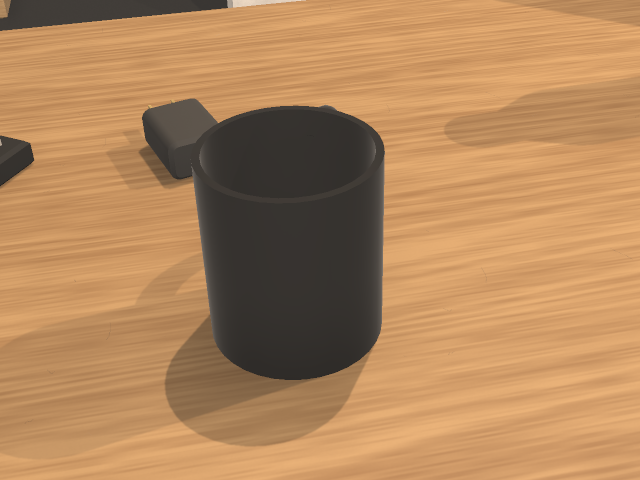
Tell me how far into the scene the mug located at [292, 251] sits, measured from the camera. Answer in metres. 0.300m
Which of point [387, 316] and point [457, 112] is at the front, depth-wise? point [387, 316]
In terms of distance to the camera, which is greater: the charger located at [176, 133] or point [283, 188]? the charger located at [176, 133]
Distance between the charger located at [176, 133] and the mug located at [292, 251] please
Answer in metres. 0.166m
Find the distance between point [184, 130] and the camera. Answer in metres. 0.446m
How far is point [390, 243] from me, looking through this camera? Answer in metres. 0.401m
What distance is point [317, 381] from the camera at? Answer in metres. 0.333m
Say the depth of point [613, 256]. Answer in metres. 0.389m
